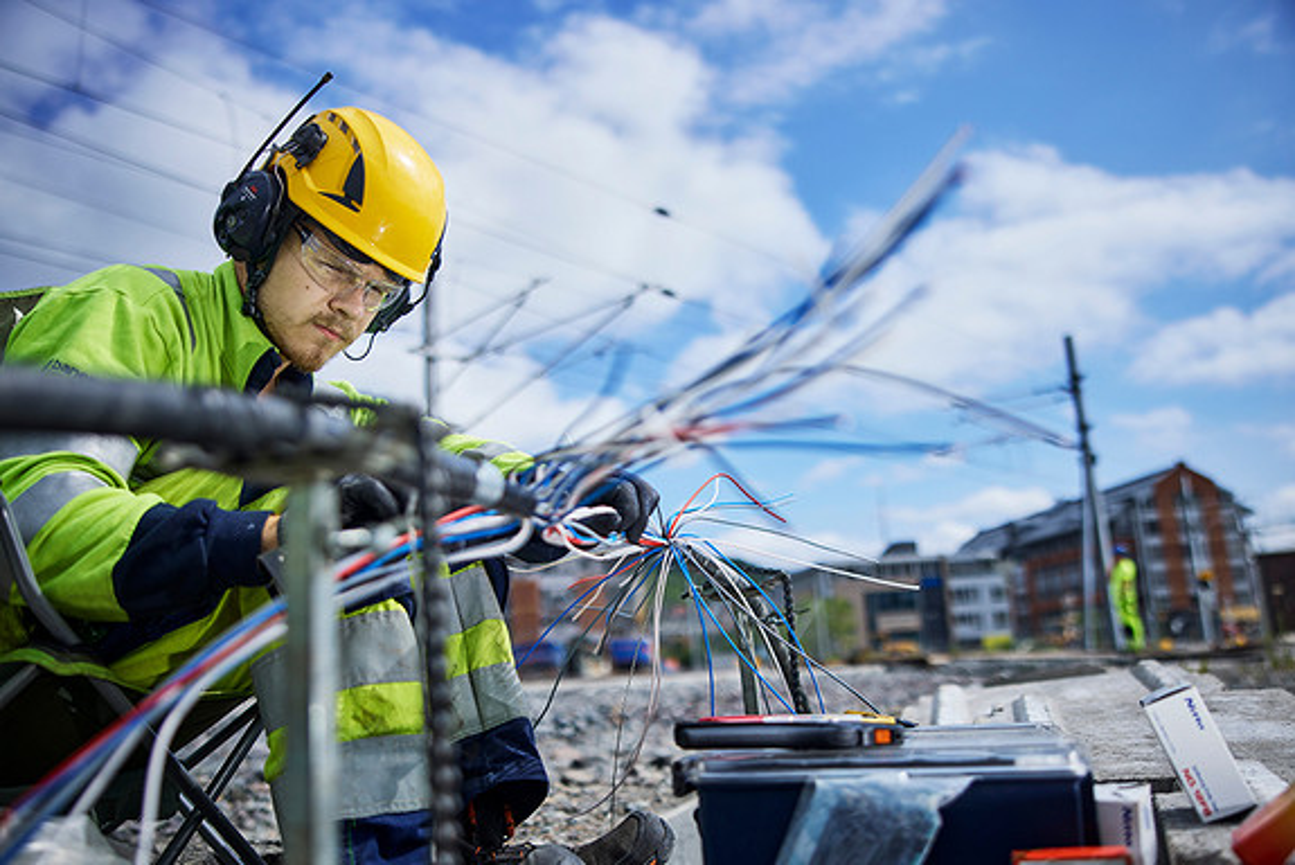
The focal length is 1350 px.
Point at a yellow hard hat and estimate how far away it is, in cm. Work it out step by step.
Pixel: (368, 188)
Edges: (300, 129), (438, 248)
Apparent size = sqrt((438 - 300)^2 + (248 - 129)^2) = 182 px
Real size: about 22.6 cm
Depth = focal length * real size / apparent size = 1350 * 22.6 / 182 = 167.6 cm
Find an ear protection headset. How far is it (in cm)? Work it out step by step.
Pixel: (273, 219)
Edges: (226, 185), (408, 311)
Apparent size = sqrt((408 - 226)^2 + (311 - 185)^2) = 221 px
Real size: about 27.0 cm
Depth = focal length * real size / apparent size = 1350 * 27.0 / 221 = 164.9 cm
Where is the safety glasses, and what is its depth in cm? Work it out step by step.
Pixel: (343, 273)
Edges: (296, 226), (390, 302)
Apparent size = sqrt((390 - 296)^2 + (302 - 226)^2) = 121 px
Real size: about 15.0 cm
Depth = focal length * real size / apparent size = 1350 * 15.0 / 121 = 167.4 cm
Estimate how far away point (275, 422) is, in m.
1.323
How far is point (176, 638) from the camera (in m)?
1.514
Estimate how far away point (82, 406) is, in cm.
130.2
